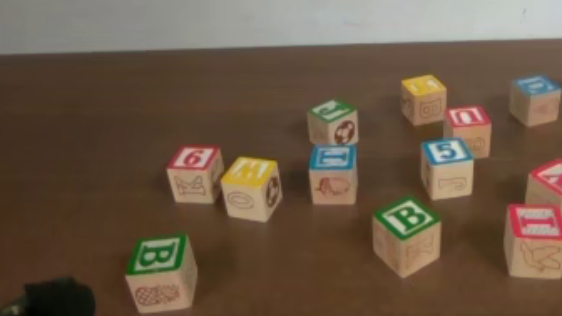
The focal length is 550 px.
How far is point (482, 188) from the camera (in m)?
0.390
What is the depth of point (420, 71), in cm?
56.6
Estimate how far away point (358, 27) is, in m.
0.627
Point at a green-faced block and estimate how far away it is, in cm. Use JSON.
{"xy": [405, 218], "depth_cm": 32.2}
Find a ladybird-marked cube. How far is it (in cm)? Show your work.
Position in the image: (161, 275)
Edge pixels: (156, 238), (166, 310)
Size in the image = √((166 - 156)² + (310 - 238)²) = 73 px
Actual size ≈ 4.0 cm
Depth = focal length × actual size / size in the image = 550 × 4.0 / 73 = 30.1 cm
